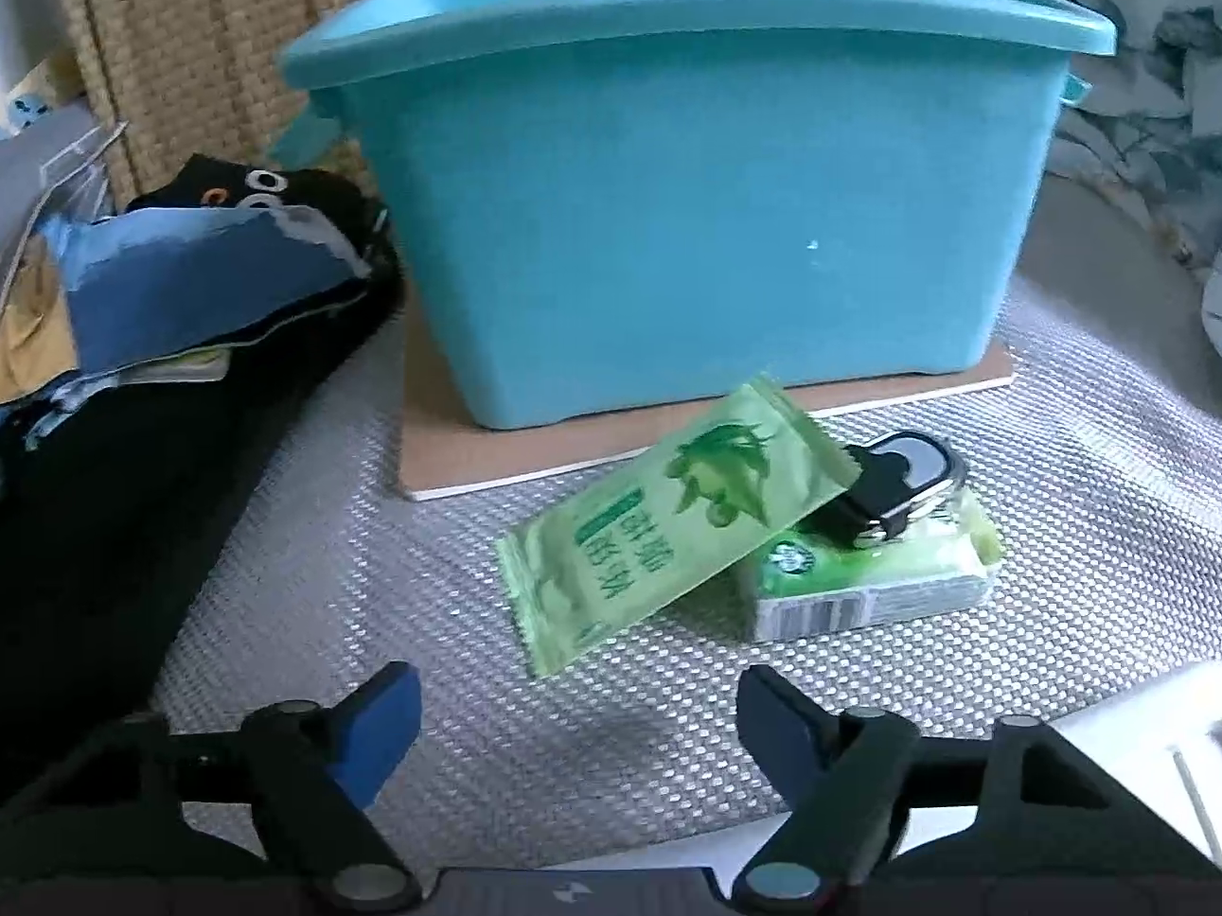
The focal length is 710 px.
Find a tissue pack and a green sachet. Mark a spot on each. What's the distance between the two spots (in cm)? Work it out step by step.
Tissue pack: pixel (871, 578), depth ≈ 17.3 cm
Green sachet: pixel (672, 522), depth ≈ 19.7 cm
Gap in the image plane ≈ 5.2 cm
Depth gap = 19.7 − 17.3 = 2.4 cm
Total distance = √(gap in the image plane² + depth gap²) = √(5.2² + 2.4²) = 5.7 cm
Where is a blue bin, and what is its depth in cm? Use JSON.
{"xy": [680, 231], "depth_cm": 19.8}
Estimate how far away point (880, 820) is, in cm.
7.0
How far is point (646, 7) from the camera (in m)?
0.14
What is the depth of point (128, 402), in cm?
25.8
